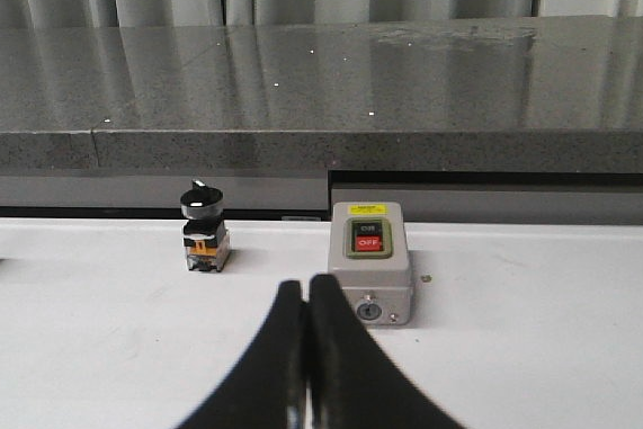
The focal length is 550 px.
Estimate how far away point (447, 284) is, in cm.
44.0
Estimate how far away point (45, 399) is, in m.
0.348
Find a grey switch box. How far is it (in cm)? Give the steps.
Position in the image: (369, 265)
Edge pixels: (329, 263), (409, 263)
Size in pixels = 409 - 329 = 80 px
Physical size ≈ 5.5 cm
Depth = focal length * physical size / size in pixels = 550 * 5.5 / 80 = 37.8 cm
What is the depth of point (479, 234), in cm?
50.5
